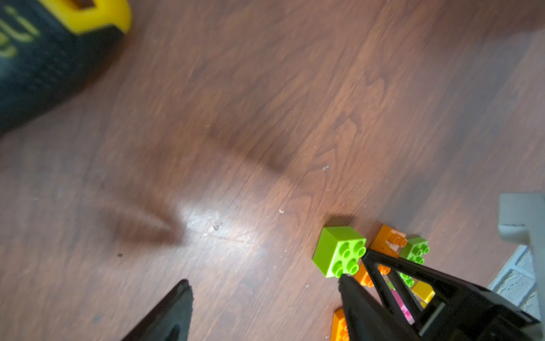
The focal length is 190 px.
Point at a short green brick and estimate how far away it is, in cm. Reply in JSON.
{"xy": [341, 244], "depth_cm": 15.4}
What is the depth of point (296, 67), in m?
0.113
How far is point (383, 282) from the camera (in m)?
0.178
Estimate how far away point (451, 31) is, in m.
0.157
